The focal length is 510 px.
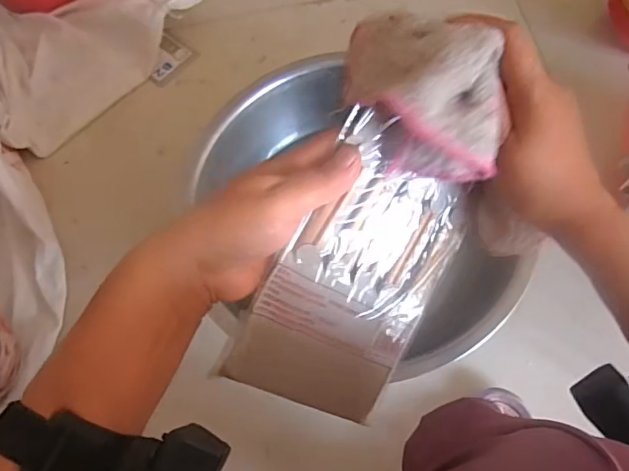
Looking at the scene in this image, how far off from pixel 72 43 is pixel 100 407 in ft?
2.402

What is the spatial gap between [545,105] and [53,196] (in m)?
0.665

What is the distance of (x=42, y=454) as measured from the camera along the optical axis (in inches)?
9.25

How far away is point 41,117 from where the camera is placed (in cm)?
78.2

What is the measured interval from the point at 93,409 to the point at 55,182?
57.5 centimetres

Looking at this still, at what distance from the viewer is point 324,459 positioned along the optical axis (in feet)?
1.865

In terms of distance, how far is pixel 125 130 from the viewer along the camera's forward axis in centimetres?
77.6

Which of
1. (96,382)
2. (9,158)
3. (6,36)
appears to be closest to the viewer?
(96,382)

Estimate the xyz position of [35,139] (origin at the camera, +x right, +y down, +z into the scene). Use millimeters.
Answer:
(-388, -132, 761)

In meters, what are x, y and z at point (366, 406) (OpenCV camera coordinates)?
(0.039, 0.124, 0.355)

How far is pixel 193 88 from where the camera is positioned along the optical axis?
2.605ft

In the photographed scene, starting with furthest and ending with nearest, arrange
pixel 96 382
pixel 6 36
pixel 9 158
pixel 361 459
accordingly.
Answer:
pixel 6 36 → pixel 9 158 → pixel 361 459 → pixel 96 382

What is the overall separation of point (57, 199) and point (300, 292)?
0.548 metres

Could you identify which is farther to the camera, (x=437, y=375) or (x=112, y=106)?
(x=112, y=106)

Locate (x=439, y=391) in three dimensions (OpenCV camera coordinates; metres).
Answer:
(0.149, 0.184, 0.572)

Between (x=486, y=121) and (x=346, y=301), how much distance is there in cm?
14.0

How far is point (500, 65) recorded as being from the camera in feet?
0.958

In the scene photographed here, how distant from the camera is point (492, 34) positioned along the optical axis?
274mm

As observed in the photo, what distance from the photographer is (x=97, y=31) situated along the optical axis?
0.831 m

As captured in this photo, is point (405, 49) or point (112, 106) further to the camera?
point (112, 106)

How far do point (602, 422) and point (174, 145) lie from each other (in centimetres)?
65.5

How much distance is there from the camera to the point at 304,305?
0.318 meters
